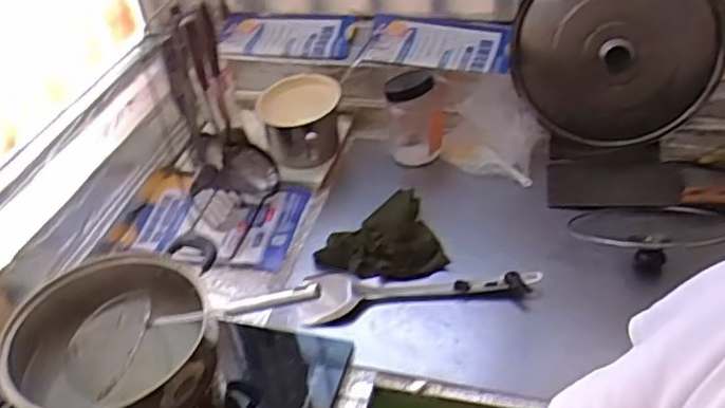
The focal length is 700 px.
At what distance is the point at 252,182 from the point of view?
1.083 m

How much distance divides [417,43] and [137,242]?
0.597 meters

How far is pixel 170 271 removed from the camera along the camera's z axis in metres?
0.850

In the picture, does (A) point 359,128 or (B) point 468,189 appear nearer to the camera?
(B) point 468,189

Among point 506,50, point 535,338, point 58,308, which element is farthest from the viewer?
point 506,50

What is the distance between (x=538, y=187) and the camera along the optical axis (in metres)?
1.150

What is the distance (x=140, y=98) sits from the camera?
123.2cm

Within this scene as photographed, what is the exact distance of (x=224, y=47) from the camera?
1361 mm

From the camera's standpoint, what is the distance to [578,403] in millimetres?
401

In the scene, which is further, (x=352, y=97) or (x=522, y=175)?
(x=352, y=97)

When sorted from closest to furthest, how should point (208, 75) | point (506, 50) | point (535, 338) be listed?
point (535, 338) < point (208, 75) < point (506, 50)

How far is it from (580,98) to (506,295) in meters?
0.399

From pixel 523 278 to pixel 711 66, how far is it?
490 mm

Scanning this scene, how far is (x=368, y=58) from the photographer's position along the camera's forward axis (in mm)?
1263

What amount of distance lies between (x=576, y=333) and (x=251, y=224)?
557mm

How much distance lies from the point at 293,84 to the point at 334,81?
0.075 m

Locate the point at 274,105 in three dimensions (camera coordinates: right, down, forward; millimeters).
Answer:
(-160, -179, 1262)

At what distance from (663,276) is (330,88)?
2.106ft

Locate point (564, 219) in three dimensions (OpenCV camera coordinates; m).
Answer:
(0.318, 0.024, 1.092)

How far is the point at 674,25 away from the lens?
1.099m

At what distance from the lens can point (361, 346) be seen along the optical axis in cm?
93.3

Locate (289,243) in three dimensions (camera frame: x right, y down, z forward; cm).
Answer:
(-11.9, 6.4, 112.2)
